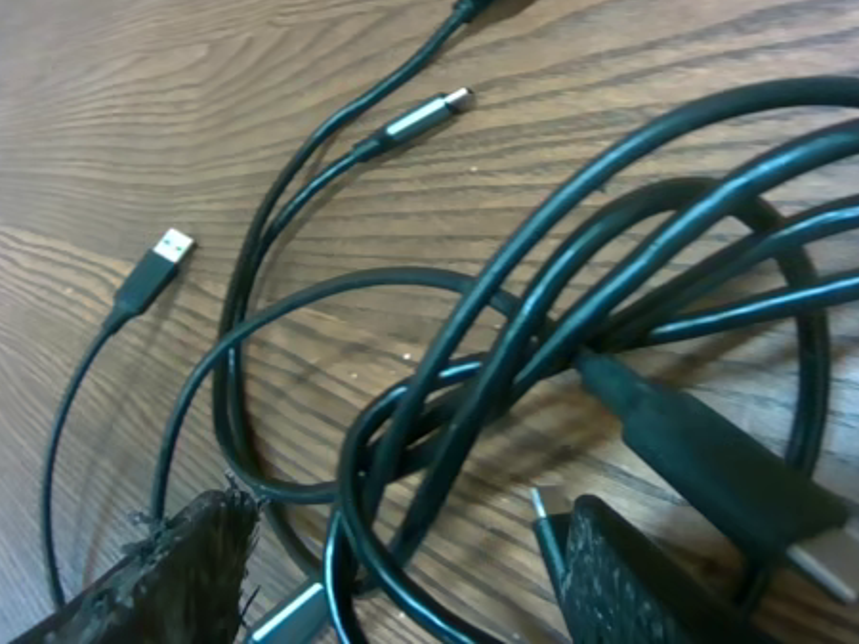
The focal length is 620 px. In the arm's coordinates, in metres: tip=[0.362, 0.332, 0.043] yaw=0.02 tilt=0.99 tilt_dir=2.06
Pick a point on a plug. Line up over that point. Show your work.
Plug: at (764, 520)
Spot straight below the gripper: (548, 538)
Offset right in the image ≈ 0.048 m
Offset up in the image ≈ -0.002 m
Image right, in the arm's axes = (cos(yaw), sin(yaw)) = (cos(0.02), sin(0.02)) = (1.000, 0.020)
Image up, in the arm's axes = (-sin(yaw), cos(yaw)) = (-0.020, 1.000)
Move = offset right × image right + offset up × image up = 0.048 × (1.000, 0.020) + (-0.002) × (-0.020, 1.000) = (0.048, -0.001) m
Goal = tip + move = (0.362, 0.332) + (0.048, -0.001) = (0.410, 0.331) m
Length of the move = √(0.048² + (-0.001)²) = 0.048 m
Lined up to begin with (within 0.02 m)? 0.048 ≥ 0.02, so no
